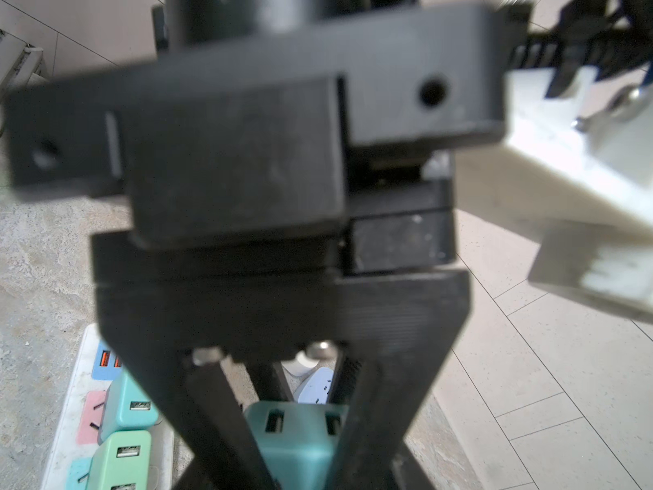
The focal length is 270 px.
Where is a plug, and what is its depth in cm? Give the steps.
Pixel: (121, 458)
Edge pixels: (92, 460), (149, 460)
Span in pixels = 149 − 92 = 57 px
Real span ≈ 3.5 cm
Distance from the camera = focal length × real span ÷ span in pixels = 270 × 3.5 ÷ 57 = 16.6 cm
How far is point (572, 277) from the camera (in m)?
0.07
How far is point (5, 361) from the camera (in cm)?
21.5
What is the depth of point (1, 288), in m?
0.24
